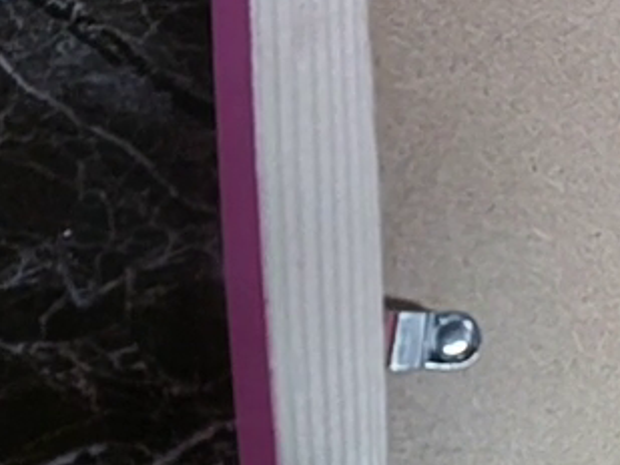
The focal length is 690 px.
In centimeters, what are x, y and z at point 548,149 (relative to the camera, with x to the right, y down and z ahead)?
(3.7, -1.3, 10.1)

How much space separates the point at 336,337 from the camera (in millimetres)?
84

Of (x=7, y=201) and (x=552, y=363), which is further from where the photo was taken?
(x=552, y=363)

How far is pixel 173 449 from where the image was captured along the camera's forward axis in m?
0.092

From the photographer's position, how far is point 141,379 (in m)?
0.090

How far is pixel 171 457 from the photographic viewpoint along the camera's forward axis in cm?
9.2

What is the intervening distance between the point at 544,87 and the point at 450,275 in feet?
0.108

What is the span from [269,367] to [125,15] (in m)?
0.049

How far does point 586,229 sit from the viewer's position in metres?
0.105

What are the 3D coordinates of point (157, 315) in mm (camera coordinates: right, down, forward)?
(-20, 11, 90)

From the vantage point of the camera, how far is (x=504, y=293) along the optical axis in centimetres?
10.0

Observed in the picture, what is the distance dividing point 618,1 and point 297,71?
0.062m

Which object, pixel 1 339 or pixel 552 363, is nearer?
pixel 1 339

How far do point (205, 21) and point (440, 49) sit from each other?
0.109 feet

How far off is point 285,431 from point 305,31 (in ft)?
0.160

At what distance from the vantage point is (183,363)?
0.092 metres

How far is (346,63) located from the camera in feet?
0.273

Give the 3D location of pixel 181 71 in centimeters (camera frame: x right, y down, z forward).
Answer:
(-1.7, -2.1, 8.8)

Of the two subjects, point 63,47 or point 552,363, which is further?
point 552,363

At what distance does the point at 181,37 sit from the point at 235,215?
0.083 ft

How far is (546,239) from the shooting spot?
10.2cm
